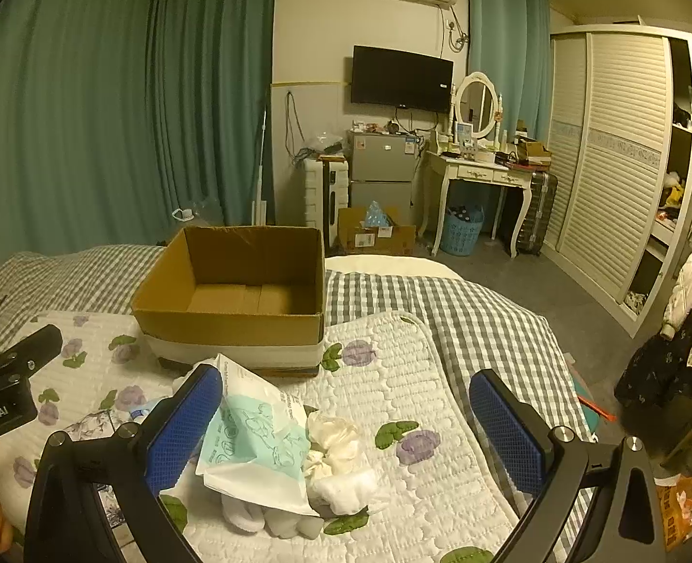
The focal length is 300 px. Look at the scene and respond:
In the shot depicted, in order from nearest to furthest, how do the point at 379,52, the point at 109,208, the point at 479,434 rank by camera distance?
the point at 479,434, the point at 109,208, the point at 379,52

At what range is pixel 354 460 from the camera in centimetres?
26.4

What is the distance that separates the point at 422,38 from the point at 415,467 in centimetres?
241.2

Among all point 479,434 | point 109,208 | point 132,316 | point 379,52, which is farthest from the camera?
point 379,52

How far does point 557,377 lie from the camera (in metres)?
0.32

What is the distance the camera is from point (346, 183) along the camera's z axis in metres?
1.72

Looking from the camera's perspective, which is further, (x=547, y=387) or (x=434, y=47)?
(x=434, y=47)

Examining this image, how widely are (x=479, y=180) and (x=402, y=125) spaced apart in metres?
0.68

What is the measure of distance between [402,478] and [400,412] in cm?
8.0

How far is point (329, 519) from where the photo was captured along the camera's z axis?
0.673 ft

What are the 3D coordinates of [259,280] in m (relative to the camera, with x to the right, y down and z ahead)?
(-0.141, -0.002, 0.475)

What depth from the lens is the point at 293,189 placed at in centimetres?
210.4

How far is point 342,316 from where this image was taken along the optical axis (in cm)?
43.3

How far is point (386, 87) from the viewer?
1.72 metres

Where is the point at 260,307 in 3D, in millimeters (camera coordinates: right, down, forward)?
(-132, 39, 443)

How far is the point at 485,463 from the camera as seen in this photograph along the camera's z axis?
0.24 m

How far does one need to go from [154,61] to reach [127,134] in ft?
2.18

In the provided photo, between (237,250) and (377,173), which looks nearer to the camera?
(237,250)

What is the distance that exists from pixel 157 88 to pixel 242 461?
239.7cm

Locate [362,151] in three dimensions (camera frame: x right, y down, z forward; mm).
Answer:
(96, -774, 1656)

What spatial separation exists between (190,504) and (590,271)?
8.083 ft

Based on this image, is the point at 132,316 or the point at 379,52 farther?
the point at 379,52

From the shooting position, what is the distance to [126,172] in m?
1.42
